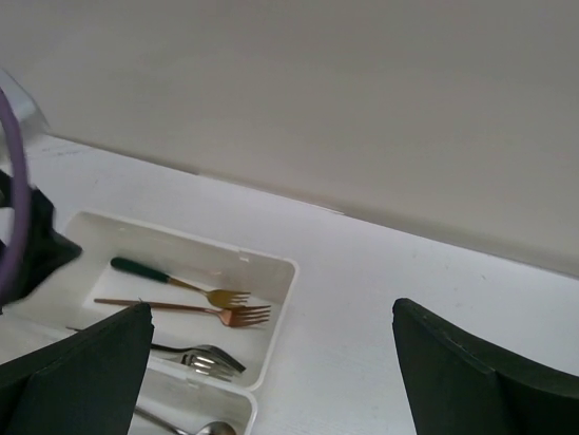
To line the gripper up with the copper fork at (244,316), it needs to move 4 cm to the left.
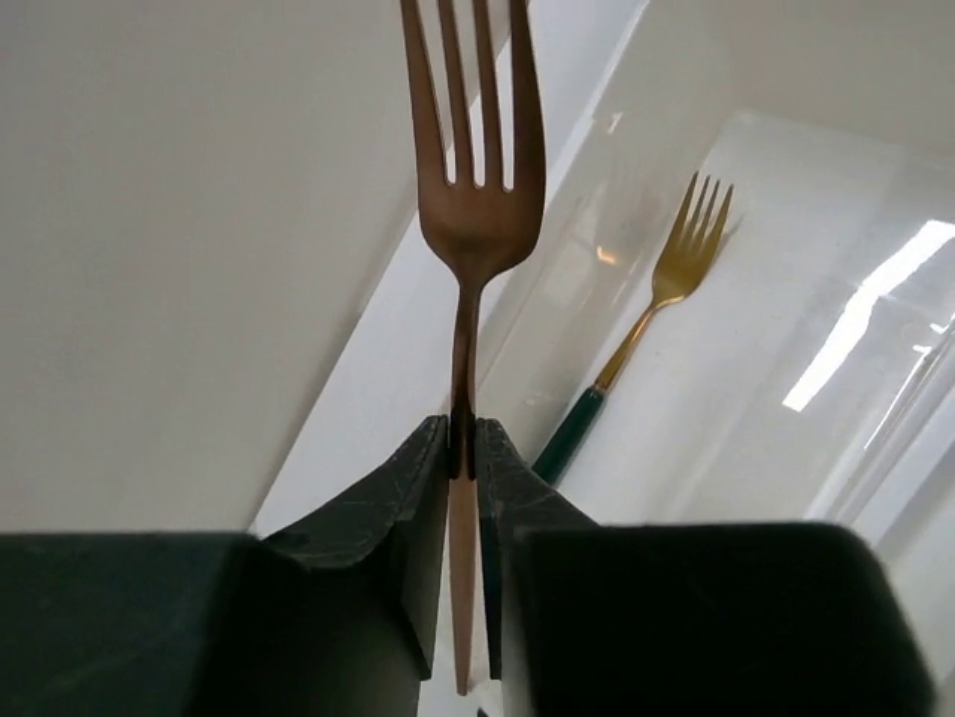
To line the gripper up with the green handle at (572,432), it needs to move 5 cm to the right.
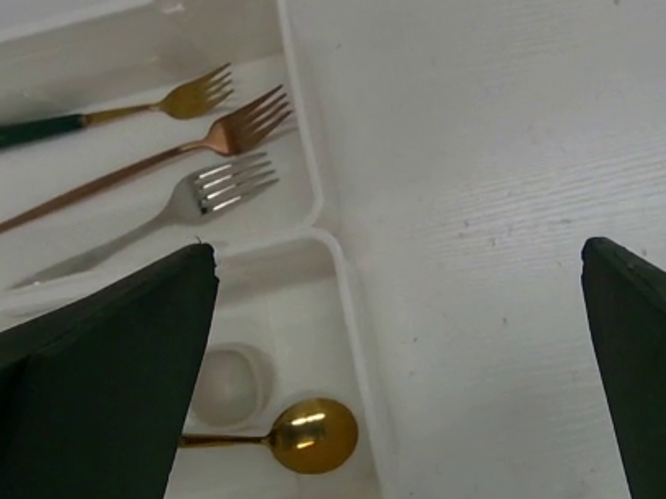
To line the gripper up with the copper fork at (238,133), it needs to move 11 cm to the left.
